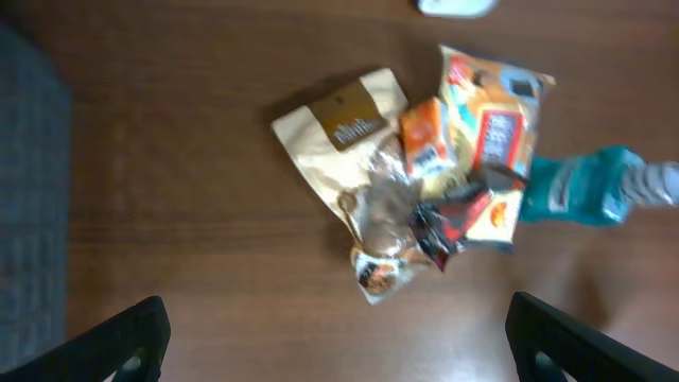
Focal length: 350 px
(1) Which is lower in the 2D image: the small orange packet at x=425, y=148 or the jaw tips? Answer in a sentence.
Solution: In the 2D image, the jaw tips appear lower than the small orange packet at x=425, y=148.
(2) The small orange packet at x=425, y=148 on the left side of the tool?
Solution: no
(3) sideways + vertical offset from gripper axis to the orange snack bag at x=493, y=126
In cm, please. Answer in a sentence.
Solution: To center the orange snack bag at x=493, y=126 on the tool axis, the gripper moves 16.8 centimeters right and 2.9 centimeters down.
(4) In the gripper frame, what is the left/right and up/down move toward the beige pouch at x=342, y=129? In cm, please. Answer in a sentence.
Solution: In the gripper frame, pointing the fingers straight at the beige pouch at x=342, y=129 calls for a shift of 0.2 centimeters right and 3.0 centimeters down.
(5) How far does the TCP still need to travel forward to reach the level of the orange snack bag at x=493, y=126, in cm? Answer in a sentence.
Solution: Along the gripper's pointing direction, the orange snack bag at x=493, y=126 lies ahead of the fingertips by 29.7 centimeters.
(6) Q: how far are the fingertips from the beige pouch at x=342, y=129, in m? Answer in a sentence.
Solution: The gap between the jaw tips and the beige pouch at x=342, y=129 is about 0.286 meters.
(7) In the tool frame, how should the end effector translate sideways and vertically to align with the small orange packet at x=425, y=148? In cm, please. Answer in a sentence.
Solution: The in-plane displacement from the gripper axis to the small orange packet at x=425, y=148 amounts to 8.9 centimeters right and 4.5 centimeters down.
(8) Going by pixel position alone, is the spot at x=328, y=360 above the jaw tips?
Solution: No.
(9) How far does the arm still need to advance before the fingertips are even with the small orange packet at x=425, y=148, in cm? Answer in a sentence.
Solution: Along the tool axis, the small orange packet at x=425, y=148 sits beyond the tool tip by 27.2 centimeters.
